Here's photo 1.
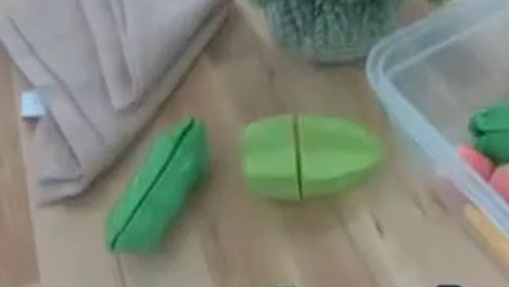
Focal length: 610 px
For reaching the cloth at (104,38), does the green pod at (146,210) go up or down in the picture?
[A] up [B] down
[A]
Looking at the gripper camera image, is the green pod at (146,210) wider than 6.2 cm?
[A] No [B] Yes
[A]
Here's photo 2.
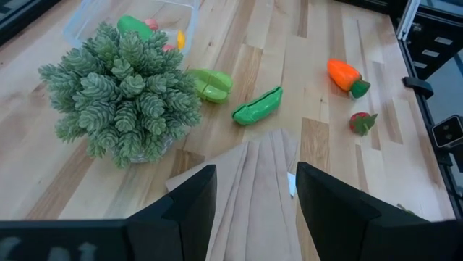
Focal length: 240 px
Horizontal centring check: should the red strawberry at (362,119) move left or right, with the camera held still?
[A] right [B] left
[B]
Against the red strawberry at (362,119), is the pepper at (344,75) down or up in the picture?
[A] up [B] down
[A]
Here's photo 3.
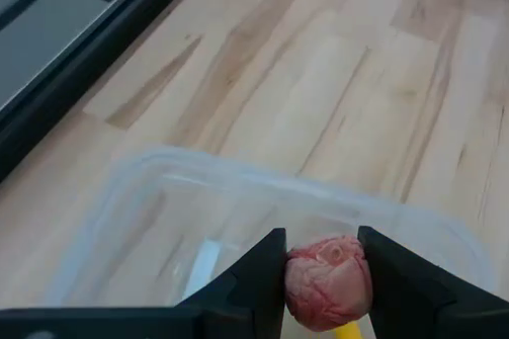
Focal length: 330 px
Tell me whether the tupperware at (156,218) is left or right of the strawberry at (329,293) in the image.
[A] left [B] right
[A]
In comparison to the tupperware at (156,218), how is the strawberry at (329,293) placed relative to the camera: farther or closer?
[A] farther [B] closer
[B]
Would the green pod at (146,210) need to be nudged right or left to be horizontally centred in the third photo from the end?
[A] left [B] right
[B]
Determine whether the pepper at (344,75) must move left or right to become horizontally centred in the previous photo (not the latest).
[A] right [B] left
[B]
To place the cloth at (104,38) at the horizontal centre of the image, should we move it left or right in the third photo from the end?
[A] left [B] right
[B]
